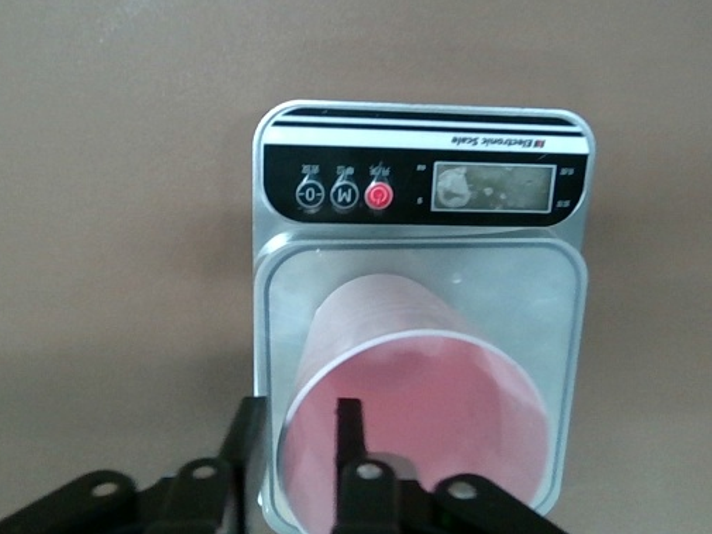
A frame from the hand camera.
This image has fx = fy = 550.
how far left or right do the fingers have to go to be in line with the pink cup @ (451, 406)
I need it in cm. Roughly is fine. 6 centimetres right.
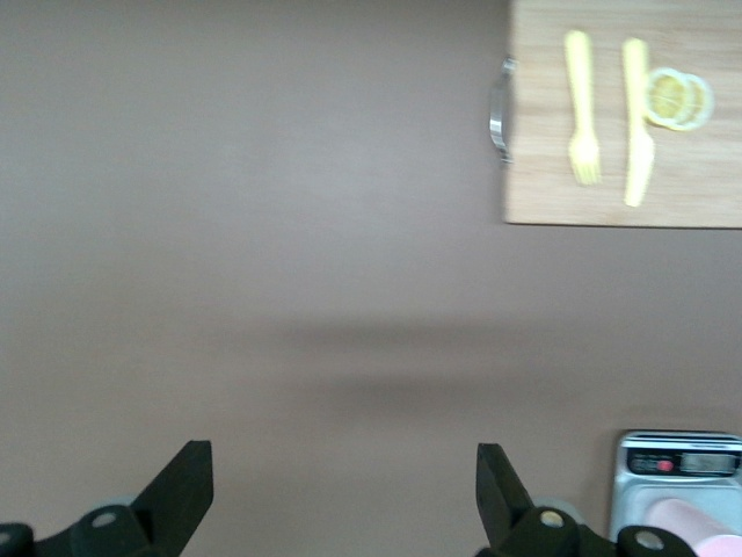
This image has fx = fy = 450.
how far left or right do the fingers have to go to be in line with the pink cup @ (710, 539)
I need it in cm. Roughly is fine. 32 centimetres right.
